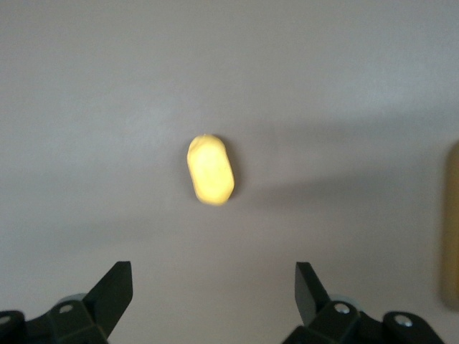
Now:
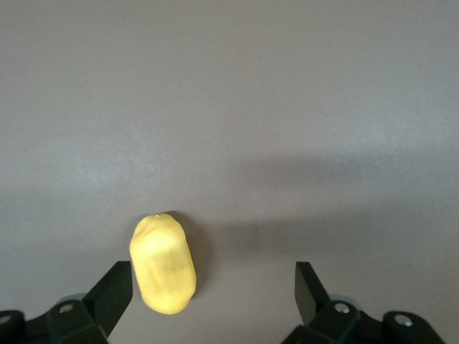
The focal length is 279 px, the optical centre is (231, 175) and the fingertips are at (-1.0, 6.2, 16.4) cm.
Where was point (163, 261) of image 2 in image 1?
[212, 165]
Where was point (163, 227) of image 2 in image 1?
[210, 141]
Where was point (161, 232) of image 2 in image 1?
[209, 144]
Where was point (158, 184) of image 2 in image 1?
[202, 115]
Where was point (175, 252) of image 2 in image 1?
[219, 158]
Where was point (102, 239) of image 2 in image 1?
[163, 158]
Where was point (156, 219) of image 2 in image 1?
[204, 136]
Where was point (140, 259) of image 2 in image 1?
[195, 163]
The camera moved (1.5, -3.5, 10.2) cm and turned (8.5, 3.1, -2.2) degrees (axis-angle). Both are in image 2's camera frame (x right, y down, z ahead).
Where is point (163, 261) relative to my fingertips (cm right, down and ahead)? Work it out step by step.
Same point in image 1: (212, 165)
Lens distortion: small
Without the rotation = (212, 165) rotated by (-8.5, -3.1, 2.2) degrees = (196, 206)
Disparity in y = 206 − 261 = -55 px
Pixels from centre = 206 − 175 = 31 px
Depth = (focal length × move down − pixels from centre × move ahead) ÷ disparity = (279 × (-3.5) − 31 × 10.2) ÷ (-55) = (-976.5 − 316.2) ÷ (-55) = -1292.7 ÷ (-55) = 23.5 cm
Right of the camera ≈ -5.8 cm
Down from the camera ≈ 7.4 cm
From the fingertips = (right, down, depth) − fingertips = (-5.8, 7.4, 23.5) − (-1.0, 6.2, 16.4) = (-4.8, 1.2, 7.1) cm
Between the fingers? no
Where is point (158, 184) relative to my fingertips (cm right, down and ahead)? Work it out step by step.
Same point in image 1: (202, 115)
Lens distortion: small
Without the rotation = (202, 115) rotated by (-8.5, -3.1, 2.2) degrees = (189, 156)
Disparity in x = 189 − 158 = 31 px
Pixels from centre = 189 − 231 = -42 px
Depth = (focal length × move right − pixels from centre × move ahead) ÷ disparity = (279 × 1.5 − (-42) × 10.2) ÷ 31 = (418.5 − (-428.4)) ÷ 31 = 846.9 ÷ 31 = 27.3 cm
Right of the camera = (x − centre x) × depth ÷ focal length = (158 − 231) × 27.3 ÷ 279 = -7.1 cm
Down from the camera = (y − centre y) × depth ÷ focal length = (184 − 175) × 27.3 ÷ 279 = 0.9 cm
From the fingertips = (right, down, depth) − fingertips = (-7.1, 0.9, 27.3) − (-1.0, 6.2, 16.4) = (-6.1, -5.3, 10.9) cm
Between the fingers? no
